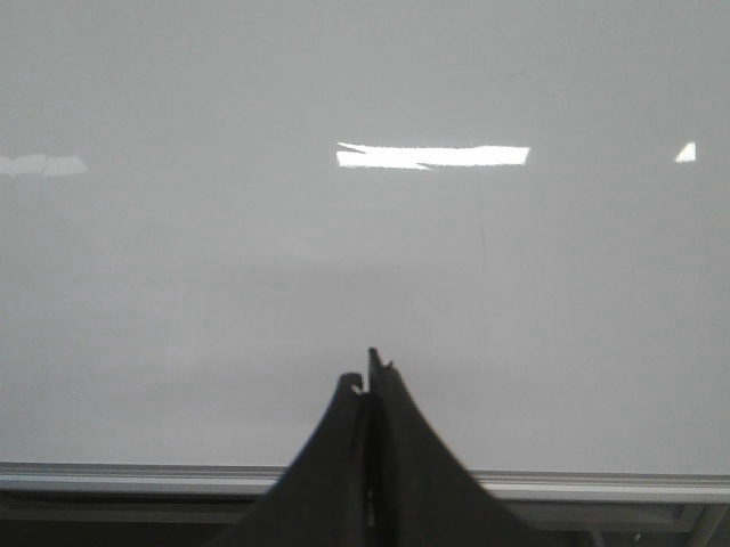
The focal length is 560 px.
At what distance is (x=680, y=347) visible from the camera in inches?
13.24

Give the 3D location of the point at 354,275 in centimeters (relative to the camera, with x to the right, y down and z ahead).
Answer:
(-0.4, 0.9, 34.4)

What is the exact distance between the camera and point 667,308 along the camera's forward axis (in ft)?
1.098

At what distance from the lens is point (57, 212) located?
1.160ft

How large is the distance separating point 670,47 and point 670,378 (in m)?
0.194

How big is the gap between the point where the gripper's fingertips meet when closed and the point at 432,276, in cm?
22.9

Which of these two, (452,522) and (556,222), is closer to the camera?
(452,522)

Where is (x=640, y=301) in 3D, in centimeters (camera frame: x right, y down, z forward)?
(16.6, 2.4, 33.6)

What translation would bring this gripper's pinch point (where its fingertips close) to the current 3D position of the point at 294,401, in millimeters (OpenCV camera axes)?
(-44, 56, 235)

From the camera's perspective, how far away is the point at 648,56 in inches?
12.90

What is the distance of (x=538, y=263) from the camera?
33.8cm

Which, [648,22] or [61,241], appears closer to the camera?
[648,22]

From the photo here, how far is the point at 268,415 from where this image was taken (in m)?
0.355

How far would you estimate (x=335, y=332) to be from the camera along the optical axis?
34.6 centimetres

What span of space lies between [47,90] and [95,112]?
0.108 ft

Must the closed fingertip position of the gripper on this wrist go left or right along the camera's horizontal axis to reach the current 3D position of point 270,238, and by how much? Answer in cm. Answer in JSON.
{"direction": "left", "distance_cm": 5.9}

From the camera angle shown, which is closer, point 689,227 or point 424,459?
point 424,459

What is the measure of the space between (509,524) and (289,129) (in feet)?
1.001

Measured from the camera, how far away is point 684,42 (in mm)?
326

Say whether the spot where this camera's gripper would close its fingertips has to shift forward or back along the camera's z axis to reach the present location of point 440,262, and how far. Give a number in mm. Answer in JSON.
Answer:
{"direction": "forward", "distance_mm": 223}

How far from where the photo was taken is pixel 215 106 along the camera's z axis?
0.344m

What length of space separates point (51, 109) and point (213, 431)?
225 millimetres

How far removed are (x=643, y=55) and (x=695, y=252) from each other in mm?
119

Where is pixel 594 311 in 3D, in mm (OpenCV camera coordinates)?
(140, 31, 338)

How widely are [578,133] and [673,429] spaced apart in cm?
18.7

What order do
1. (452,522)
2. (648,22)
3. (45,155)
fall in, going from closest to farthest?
1. (452,522)
2. (648,22)
3. (45,155)

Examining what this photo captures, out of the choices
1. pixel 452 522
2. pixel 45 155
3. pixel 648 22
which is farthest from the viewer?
pixel 45 155
